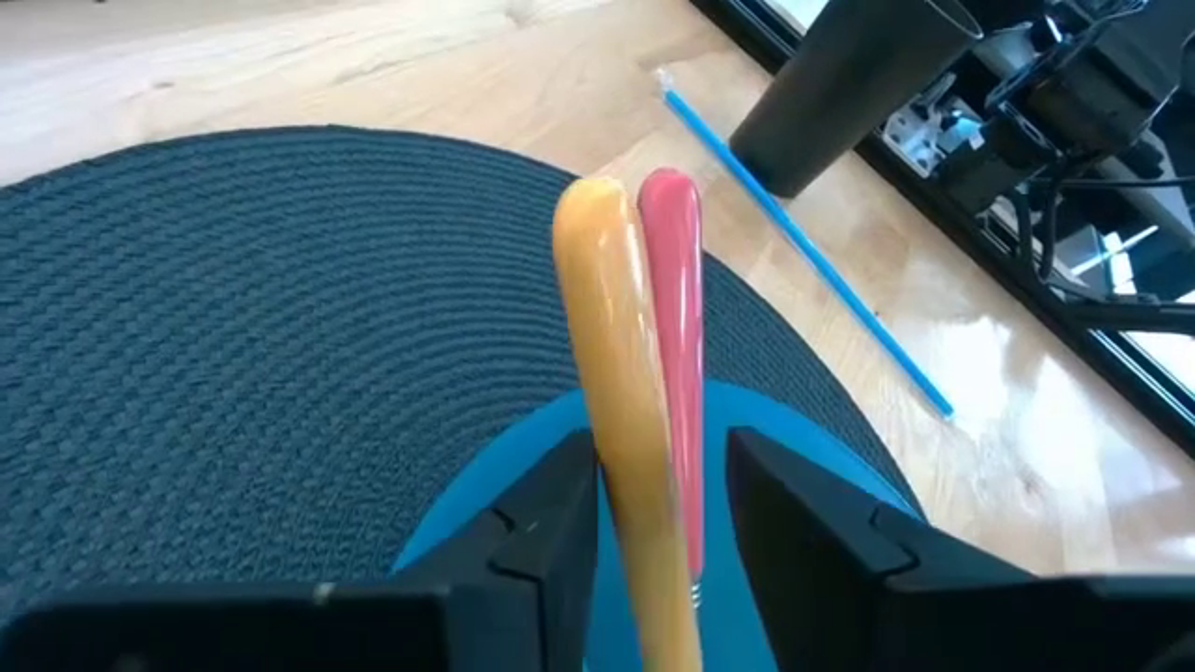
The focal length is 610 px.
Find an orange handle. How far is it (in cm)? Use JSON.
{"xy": [600, 252], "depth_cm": 7.9}
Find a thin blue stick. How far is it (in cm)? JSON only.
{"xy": [686, 112], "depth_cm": 38.5}
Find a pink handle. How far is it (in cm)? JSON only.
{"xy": [669, 202], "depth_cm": 13.4}
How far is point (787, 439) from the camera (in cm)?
16.3
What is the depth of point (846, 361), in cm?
32.6
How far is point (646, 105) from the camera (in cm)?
37.0
